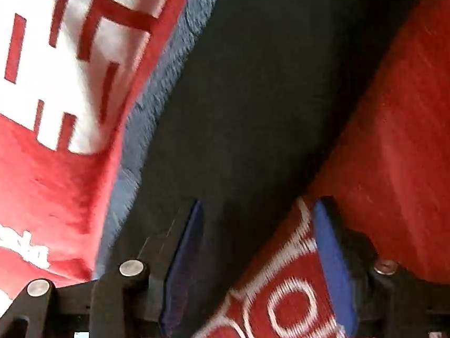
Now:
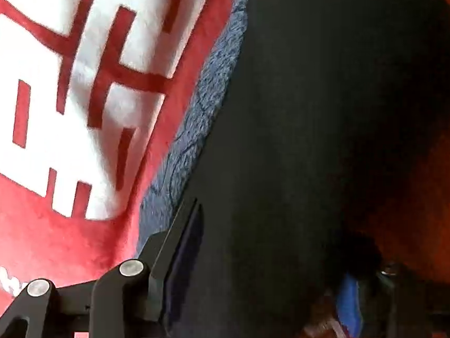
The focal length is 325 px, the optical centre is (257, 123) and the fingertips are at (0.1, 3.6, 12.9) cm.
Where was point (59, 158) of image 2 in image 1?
[48, 90]
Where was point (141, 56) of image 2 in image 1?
out of view
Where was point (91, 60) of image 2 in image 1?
out of view
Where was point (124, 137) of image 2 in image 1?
[110, 71]
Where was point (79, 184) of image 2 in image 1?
[65, 116]
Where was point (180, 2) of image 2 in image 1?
out of view
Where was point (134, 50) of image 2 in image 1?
out of view
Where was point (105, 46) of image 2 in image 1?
out of view
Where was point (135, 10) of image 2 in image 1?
out of view
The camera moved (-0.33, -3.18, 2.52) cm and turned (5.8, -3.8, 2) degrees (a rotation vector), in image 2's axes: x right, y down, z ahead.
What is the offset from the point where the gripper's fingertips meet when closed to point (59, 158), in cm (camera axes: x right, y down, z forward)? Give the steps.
In image 1: (48, 90)
Lens distortion: too large to triangulate
Depth: about 28.1 cm
Right of the camera: about -19.9 cm
Down from the camera: about 3.5 cm
Offset = (right, down, depth) - fingertips = (-19.9, 3.5, 28.1) - (0.1, 3.6, 12.9) = (-20.0, -0.1, 15.2) cm
Between the fingers? no
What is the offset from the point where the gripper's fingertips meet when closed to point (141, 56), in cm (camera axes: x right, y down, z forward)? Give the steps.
In image 1: out of view, so can't triangulate
Depth: about 27.9 cm
Right of the camera: about -10.6 cm
Down from the camera: about -6.1 cm
Offset = (right, down, depth) - fingertips = (-10.6, -6.1, 27.9) - (0.1, 3.6, 12.9) = (-10.7, -9.7, 15.0) cm
Between the fingers? no
